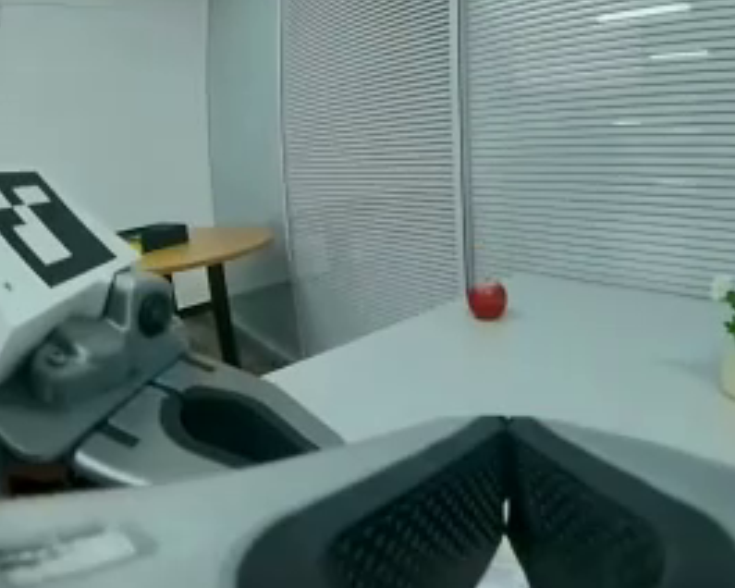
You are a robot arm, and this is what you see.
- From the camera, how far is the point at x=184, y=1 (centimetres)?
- approx. 260.6 centimetres
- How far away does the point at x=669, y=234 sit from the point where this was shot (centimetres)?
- approx. 76.7 centimetres
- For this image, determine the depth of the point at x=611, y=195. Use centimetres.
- approx. 85.5 centimetres
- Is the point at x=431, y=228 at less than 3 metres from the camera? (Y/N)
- Y
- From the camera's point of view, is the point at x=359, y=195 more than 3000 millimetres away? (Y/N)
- N
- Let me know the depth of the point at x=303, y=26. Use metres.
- approx. 1.725 metres
